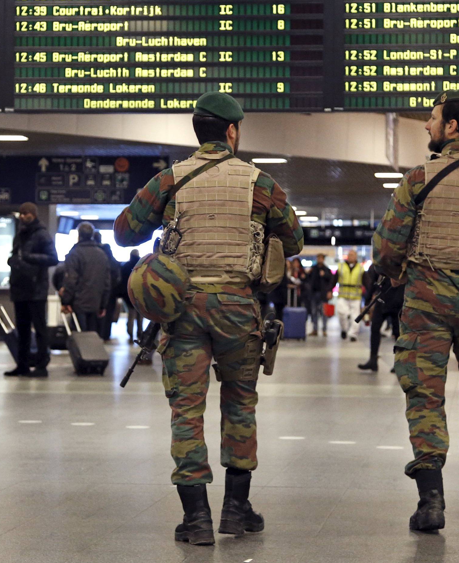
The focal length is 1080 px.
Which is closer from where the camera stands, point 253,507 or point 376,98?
point 253,507

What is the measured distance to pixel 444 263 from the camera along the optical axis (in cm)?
463

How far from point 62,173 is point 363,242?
19821 mm

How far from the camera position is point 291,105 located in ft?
29.8

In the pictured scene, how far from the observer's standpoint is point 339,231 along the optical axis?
3467cm

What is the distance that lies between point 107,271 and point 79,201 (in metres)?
2.57

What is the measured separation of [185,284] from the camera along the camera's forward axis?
427cm

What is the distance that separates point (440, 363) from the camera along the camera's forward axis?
4646 millimetres

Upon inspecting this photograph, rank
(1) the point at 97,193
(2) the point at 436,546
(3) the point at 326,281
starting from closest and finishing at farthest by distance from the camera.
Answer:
1. (2) the point at 436,546
2. (1) the point at 97,193
3. (3) the point at 326,281

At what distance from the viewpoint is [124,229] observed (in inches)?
176

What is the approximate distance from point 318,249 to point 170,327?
4530 centimetres

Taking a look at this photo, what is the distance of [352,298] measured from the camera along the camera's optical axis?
775 inches

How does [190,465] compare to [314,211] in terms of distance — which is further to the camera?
[314,211]

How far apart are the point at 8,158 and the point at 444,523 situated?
12.7 metres

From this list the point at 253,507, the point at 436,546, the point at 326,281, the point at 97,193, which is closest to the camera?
the point at 436,546

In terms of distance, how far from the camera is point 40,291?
11.5 meters

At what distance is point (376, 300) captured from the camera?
5441mm

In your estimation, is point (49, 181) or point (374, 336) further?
point (49, 181)

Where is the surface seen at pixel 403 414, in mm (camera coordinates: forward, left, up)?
(8534, -1367, -1042)

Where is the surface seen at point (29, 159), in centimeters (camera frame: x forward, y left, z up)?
(1612, 300, 182)

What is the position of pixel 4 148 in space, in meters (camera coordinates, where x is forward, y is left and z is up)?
(15.53, 3.25, 1.93)

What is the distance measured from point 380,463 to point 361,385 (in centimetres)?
489

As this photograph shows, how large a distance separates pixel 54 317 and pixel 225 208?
589 inches
